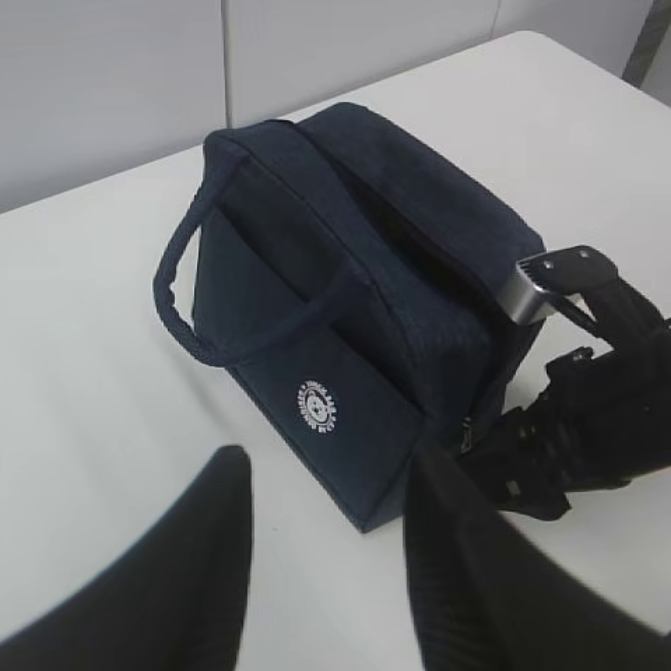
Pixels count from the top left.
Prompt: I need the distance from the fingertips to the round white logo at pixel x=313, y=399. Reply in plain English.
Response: 30.2 centimetres, roughly.

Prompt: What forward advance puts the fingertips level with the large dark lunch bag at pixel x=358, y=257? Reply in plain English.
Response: Around 22.6 centimetres to go.

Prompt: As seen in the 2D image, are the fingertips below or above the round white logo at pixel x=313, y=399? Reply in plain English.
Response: In the 2D image, the fingertips are below the round white logo at pixel x=313, y=399.

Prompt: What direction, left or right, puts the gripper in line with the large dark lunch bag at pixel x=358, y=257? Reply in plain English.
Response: For the large dark lunch bag at pixel x=358, y=257, it's right.

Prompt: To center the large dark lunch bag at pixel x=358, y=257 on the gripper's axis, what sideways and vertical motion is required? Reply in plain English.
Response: To center the large dark lunch bag at pixel x=358, y=257 on the tool axis, the gripper moves 1.7 centimetres right and 2.0 centimetres down.

